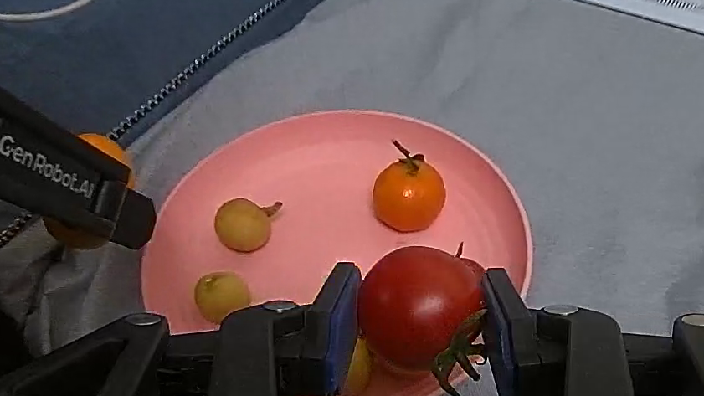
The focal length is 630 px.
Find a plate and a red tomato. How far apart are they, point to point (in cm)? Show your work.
Plate: at (319, 164), depth ≈ 36.9 cm
Red tomato: at (417, 296), depth ≈ 12.8 cm
Offset in the image plane ≈ 6.3 cm
Depth offset = 36.9 - 12.8 = 24.1 cm
Straight-line distance = sqrt(offset in the image plane^2 + depth offset^2) = sqrt(6.3^2 + 24.1^2) = 24.9 cm
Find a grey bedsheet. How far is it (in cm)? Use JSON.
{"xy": [681, 172], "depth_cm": 36.6}
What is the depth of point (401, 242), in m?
0.329
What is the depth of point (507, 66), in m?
0.451
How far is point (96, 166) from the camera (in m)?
0.126
